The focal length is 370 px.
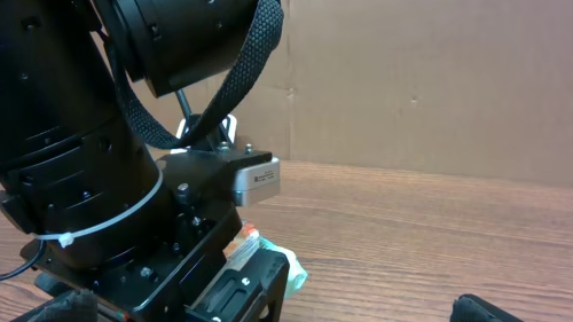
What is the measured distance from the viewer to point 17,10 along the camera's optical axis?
11.2cm

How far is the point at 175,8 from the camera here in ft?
0.424

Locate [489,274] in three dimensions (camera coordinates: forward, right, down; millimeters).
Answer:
(382, 208, 117)

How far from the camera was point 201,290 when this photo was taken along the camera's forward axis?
156 mm

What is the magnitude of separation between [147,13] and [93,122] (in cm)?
4.4

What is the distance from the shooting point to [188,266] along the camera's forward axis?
150 millimetres

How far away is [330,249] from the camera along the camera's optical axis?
0.422 m

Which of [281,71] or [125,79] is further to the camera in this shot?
[281,71]

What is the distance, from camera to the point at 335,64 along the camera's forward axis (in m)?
0.584

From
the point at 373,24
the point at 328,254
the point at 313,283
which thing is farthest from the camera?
the point at 373,24

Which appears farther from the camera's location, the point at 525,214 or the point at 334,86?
the point at 334,86

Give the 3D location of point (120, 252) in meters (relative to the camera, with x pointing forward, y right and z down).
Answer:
(0.151, -0.069, 0.038)

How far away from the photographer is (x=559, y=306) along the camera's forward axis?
0.342 metres

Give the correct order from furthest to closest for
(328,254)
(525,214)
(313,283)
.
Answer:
(525,214) > (328,254) > (313,283)

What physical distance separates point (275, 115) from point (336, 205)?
20.9 cm

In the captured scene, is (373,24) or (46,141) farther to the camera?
(373,24)

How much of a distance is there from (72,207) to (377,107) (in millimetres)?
517

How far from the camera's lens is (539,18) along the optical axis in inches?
19.67

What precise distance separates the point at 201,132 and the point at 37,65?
6.2 cm

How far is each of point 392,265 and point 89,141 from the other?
0.340m

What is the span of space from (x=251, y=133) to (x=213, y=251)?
0.510 meters

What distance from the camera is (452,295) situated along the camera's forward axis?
13.98 inches

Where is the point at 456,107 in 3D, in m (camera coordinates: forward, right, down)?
(0.563, 0.253, -0.080)
